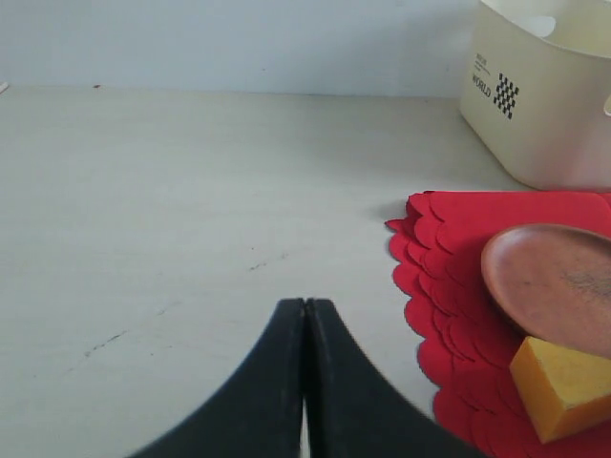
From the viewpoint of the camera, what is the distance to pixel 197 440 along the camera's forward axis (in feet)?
0.200

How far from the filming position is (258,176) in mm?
488

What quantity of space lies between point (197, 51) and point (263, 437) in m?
0.647

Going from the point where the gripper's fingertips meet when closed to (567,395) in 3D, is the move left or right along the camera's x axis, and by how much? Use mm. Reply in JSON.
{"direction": "right", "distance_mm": 135}

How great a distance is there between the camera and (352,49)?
2.117ft

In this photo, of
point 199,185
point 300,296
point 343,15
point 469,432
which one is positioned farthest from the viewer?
point 343,15

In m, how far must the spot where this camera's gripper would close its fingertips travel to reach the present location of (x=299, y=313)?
0.016

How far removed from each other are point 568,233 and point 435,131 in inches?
9.07

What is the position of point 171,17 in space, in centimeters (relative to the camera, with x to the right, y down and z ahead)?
(-17.4, -25.0, 62.2)

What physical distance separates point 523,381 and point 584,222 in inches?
8.71

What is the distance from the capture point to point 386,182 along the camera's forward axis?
48.9 cm

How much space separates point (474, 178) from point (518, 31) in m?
0.147

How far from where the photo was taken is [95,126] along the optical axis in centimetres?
57.2

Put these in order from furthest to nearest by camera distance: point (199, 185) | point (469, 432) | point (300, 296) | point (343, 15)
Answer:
1. point (343, 15)
2. point (199, 185)
3. point (300, 296)
4. point (469, 432)

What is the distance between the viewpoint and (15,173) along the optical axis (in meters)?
0.480

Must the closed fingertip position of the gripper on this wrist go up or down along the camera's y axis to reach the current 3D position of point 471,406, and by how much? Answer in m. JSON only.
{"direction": "down", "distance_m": 0.085}

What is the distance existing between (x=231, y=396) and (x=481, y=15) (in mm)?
564

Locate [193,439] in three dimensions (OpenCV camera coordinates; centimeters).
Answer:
(-1.4, 3.0, 6.1)

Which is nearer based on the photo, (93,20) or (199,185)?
(199,185)

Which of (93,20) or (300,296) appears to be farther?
(93,20)

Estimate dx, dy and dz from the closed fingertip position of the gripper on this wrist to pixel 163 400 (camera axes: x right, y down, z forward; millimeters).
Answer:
(-85, 83, 163)

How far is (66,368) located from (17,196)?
0.223m

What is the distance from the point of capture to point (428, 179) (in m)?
0.496

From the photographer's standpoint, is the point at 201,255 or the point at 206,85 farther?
the point at 206,85

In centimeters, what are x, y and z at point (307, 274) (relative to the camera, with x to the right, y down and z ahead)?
(0.3, 5.3, 37.4)

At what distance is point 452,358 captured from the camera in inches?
12.17

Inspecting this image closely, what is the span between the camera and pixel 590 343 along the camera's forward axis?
31.9cm
